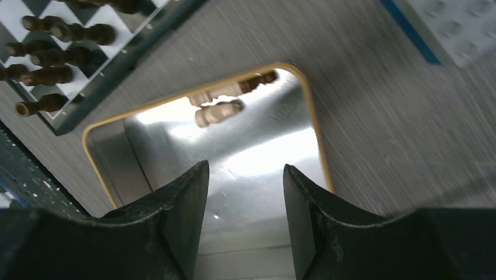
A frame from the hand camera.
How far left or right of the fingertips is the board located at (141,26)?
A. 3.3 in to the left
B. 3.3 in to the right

A

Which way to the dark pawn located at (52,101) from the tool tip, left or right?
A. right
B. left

B

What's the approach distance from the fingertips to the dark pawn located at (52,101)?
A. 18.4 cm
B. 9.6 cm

B

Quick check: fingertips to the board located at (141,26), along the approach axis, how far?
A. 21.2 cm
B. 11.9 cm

B

